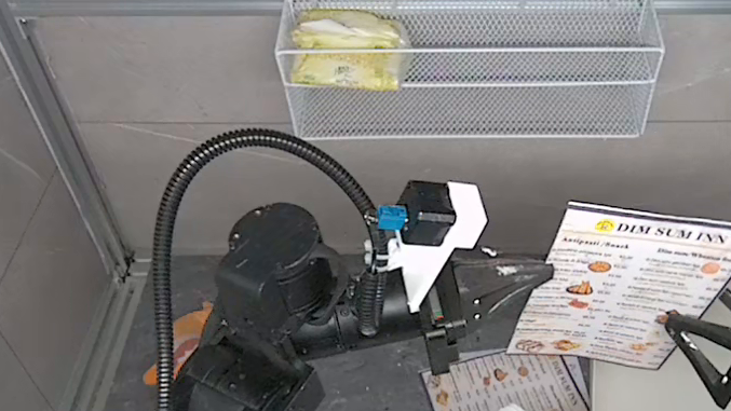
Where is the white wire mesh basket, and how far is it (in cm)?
(583, 72), 90.6 cm
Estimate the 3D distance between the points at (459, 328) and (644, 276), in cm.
15.6
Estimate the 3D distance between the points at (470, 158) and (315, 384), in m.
0.685
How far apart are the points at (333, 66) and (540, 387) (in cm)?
49.4
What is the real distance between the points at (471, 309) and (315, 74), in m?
0.462
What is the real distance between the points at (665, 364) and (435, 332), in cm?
25.9
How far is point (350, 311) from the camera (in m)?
0.538
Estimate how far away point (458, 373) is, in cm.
109.2
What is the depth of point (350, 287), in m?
0.543
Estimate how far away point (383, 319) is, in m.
0.541
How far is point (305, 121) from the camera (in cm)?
98.1
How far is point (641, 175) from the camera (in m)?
1.156
